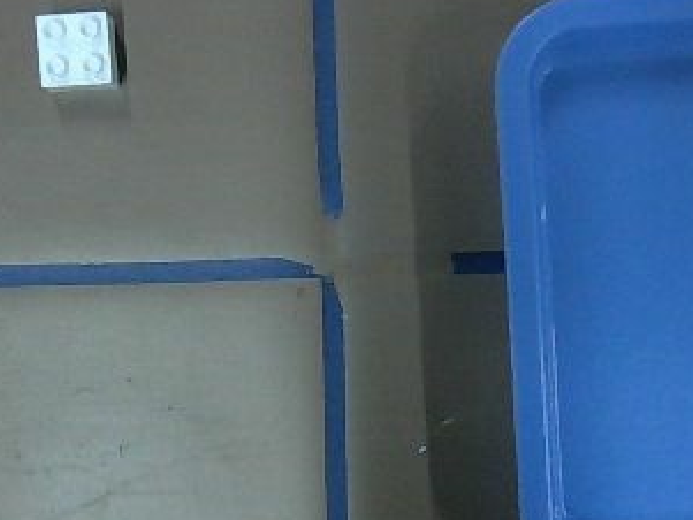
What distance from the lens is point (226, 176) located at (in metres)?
0.50

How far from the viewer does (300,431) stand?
0.50 m

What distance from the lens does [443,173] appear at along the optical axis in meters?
0.50

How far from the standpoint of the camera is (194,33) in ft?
1.63

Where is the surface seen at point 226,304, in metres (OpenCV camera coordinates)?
(-0.057, 0.021, 0.501)

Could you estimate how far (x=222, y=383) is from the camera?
0.50 m

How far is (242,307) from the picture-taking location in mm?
501

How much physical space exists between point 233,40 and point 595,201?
0.18 meters

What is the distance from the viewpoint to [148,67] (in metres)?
0.50

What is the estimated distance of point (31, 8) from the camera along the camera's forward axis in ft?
1.62

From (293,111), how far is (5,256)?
0.15 m

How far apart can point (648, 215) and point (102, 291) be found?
0.26 meters

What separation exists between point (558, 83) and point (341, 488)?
0.701 ft

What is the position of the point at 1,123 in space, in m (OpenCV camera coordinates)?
(-0.162, -0.064, 0.495)

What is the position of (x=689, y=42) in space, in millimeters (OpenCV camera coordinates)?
(153, -97, 494)

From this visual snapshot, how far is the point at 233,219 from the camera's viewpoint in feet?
1.64

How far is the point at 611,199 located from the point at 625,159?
0.062ft
